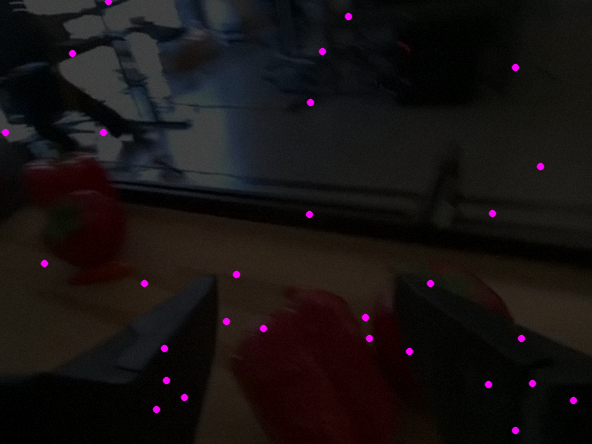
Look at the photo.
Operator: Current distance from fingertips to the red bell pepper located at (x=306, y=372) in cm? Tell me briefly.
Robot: About 7.8 centimeters straight-line.
